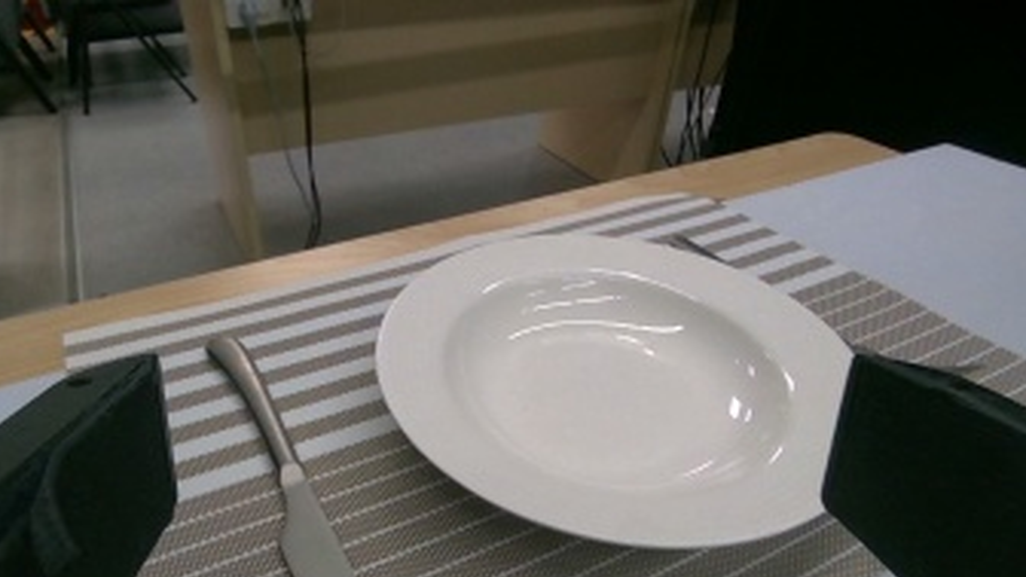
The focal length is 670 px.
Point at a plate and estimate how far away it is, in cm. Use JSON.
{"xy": [612, 380], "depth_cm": 32.7}
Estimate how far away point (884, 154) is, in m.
0.616
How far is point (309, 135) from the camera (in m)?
1.494
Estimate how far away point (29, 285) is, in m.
1.689
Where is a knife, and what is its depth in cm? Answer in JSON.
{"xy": [316, 541], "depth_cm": 25.7}
